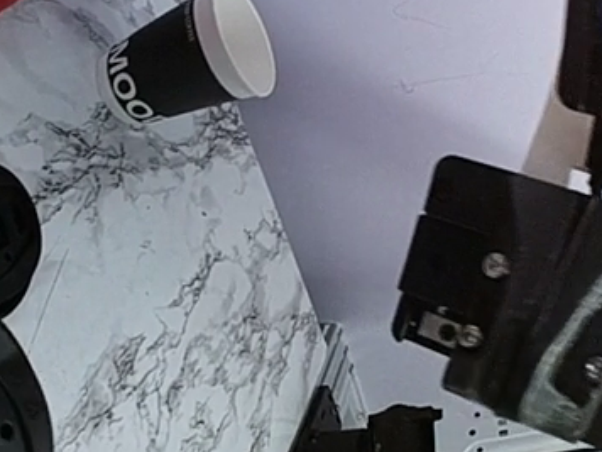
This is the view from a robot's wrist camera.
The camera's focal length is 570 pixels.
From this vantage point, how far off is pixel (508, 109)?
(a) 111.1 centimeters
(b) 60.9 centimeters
b

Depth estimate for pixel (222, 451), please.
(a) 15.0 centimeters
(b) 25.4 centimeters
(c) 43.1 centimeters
c

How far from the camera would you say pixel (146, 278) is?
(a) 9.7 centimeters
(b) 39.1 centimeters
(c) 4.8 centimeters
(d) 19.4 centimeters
b

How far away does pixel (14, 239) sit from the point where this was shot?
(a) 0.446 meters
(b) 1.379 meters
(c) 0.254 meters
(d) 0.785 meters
c

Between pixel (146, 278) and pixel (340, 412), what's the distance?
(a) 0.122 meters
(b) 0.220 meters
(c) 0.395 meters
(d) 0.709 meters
c

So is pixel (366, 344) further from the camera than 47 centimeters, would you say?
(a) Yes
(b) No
a

